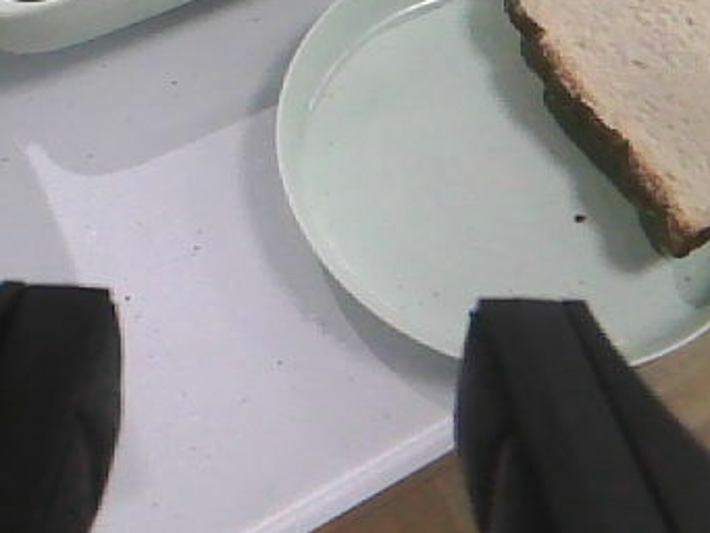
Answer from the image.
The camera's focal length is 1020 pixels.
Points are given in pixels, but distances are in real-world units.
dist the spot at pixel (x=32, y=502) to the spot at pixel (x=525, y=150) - 13 inches
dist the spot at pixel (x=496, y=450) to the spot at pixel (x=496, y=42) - 13 inches
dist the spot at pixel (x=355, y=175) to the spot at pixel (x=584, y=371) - 11 inches
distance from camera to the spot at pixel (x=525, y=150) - 16 inches
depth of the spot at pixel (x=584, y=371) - 4 inches
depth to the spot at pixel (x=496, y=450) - 4 inches
